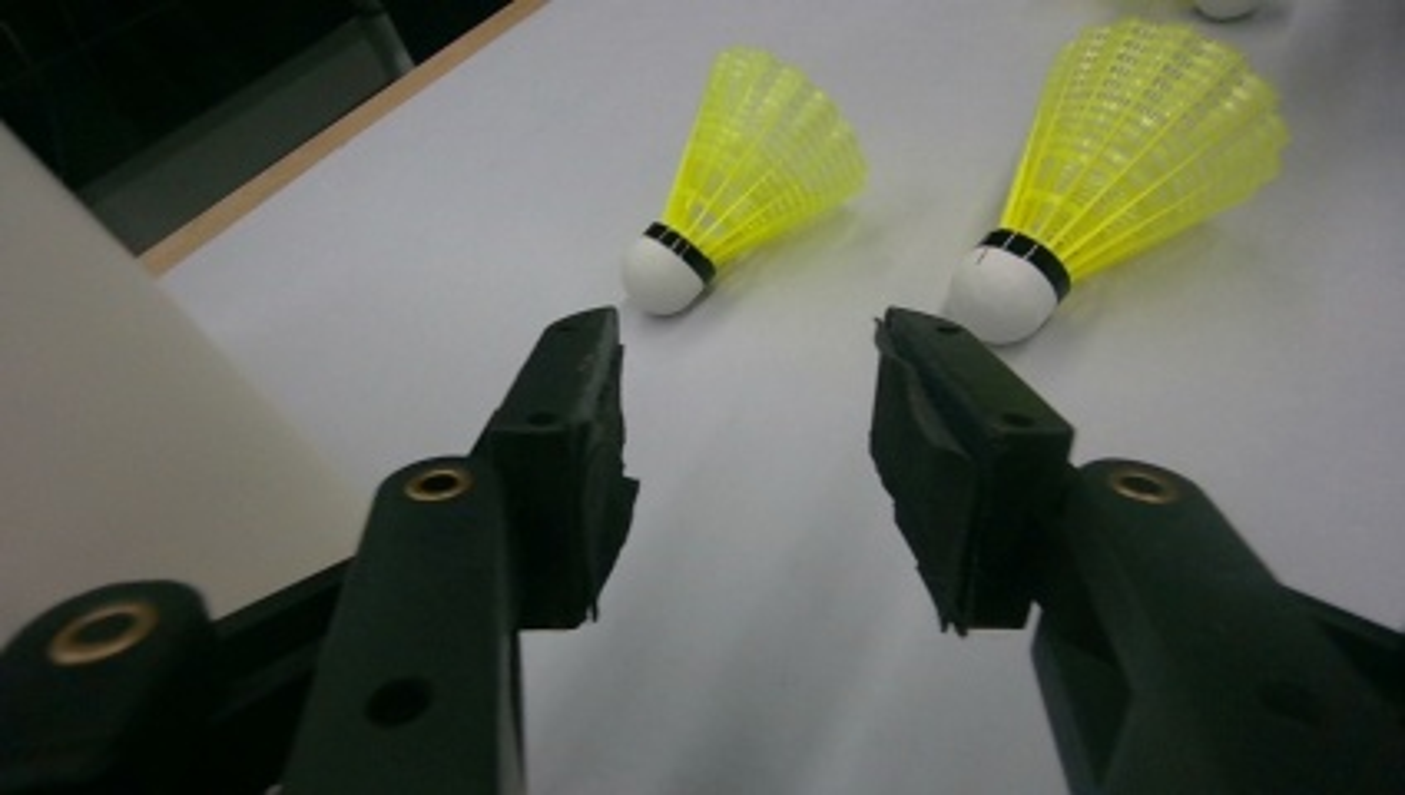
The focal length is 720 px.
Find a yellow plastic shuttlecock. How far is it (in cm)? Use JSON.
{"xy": [1158, 137], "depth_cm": 17.5}
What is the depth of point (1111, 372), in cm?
18.0
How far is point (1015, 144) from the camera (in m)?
0.256
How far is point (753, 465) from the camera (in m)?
0.188
